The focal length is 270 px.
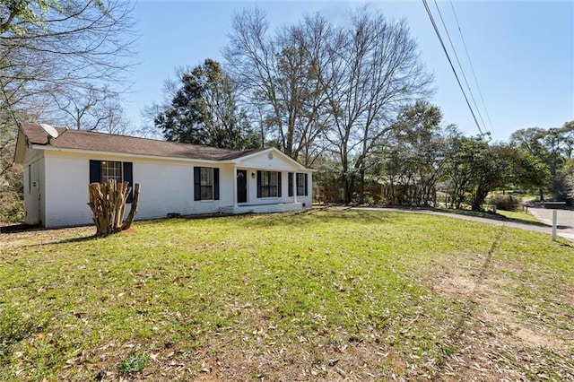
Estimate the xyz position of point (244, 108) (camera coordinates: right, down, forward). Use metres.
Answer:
(-3.83, -7.38, 24.27)

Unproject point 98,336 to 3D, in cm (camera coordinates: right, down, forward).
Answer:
(-194, 150, 277)

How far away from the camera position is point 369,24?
19688mm

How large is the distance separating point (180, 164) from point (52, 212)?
464 cm

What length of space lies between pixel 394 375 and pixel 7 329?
391cm

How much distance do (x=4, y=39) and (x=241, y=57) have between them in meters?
18.2

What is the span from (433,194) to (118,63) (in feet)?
65.7

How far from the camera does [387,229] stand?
912 cm

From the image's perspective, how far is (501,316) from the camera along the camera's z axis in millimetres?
3527

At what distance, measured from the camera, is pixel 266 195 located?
15.6m

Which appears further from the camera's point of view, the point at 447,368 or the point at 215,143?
the point at 215,143

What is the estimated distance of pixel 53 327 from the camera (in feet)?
9.44

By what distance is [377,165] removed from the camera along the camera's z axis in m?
19.7

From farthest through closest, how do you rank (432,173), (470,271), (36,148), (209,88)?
(209,88)
(432,173)
(36,148)
(470,271)

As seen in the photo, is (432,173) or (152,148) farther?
(432,173)

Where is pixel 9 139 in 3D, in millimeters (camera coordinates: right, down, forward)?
(-13067, -2428, 12695)

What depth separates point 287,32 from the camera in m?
20.2

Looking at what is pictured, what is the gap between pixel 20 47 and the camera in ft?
18.7

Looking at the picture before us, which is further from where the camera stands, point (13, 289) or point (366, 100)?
point (366, 100)

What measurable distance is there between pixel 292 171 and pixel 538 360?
14.2 metres

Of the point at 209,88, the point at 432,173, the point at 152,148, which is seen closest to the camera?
the point at 152,148

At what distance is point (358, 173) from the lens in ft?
67.2

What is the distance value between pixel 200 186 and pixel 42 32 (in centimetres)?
773
